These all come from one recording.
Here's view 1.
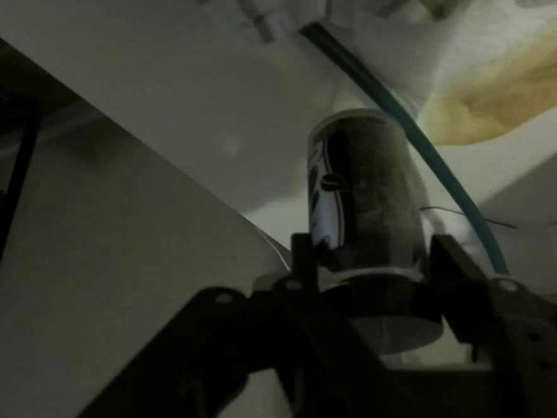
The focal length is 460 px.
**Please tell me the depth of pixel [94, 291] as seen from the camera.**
Close to 972 mm.

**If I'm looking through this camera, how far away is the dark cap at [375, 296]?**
140 mm or so.

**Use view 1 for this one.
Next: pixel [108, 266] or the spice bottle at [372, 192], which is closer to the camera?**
the spice bottle at [372, 192]

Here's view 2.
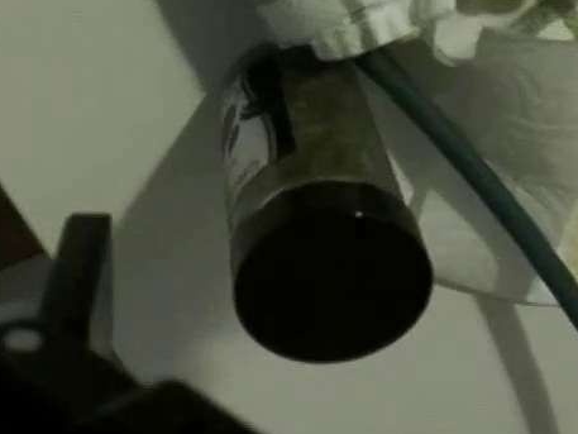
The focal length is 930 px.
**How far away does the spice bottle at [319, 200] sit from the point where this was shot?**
Roughly 209 mm.

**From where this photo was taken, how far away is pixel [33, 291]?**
1149 mm or so.

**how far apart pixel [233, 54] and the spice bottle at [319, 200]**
Roughly 84 mm.

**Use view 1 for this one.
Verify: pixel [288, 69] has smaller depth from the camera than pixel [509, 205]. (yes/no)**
yes

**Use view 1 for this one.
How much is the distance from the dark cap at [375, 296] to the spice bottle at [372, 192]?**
38 mm

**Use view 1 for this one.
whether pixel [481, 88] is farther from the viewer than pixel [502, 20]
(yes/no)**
yes

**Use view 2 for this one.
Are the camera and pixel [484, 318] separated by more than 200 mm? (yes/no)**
yes

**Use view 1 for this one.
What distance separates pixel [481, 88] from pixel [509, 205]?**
That's roughly 152 mm.

